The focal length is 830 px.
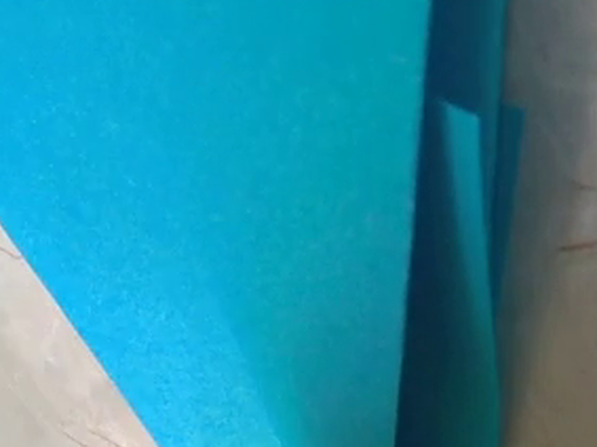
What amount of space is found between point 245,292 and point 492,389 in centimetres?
2.5

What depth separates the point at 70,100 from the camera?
0.08 meters

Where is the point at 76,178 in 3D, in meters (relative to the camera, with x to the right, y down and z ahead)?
(-0.023, -0.005, 0.088)

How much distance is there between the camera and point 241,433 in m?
0.09

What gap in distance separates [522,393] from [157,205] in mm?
38

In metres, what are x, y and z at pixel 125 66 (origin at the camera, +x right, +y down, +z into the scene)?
(-0.015, -0.014, 0.075)

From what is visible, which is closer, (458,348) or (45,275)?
(458,348)

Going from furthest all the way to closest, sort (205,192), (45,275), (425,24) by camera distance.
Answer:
(45,275), (205,192), (425,24)

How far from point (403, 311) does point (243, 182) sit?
0.058 ft

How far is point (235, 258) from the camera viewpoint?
3.03 inches

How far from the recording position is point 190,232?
0.08 metres

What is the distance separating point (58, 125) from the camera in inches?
3.38

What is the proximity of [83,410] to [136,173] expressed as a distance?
52mm

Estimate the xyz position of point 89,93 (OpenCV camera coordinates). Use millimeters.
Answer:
(-20, -12, 80)

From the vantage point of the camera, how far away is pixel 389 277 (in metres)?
0.07

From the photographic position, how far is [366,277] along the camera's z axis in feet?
0.22

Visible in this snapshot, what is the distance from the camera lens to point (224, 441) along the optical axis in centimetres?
9.2

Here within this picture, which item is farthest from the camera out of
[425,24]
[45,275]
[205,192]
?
[45,275]

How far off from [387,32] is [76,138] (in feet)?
0.13

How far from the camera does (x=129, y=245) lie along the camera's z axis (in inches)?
3.42

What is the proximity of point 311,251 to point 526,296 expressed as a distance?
0.061 ft

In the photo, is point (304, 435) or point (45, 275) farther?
point (45, 275)
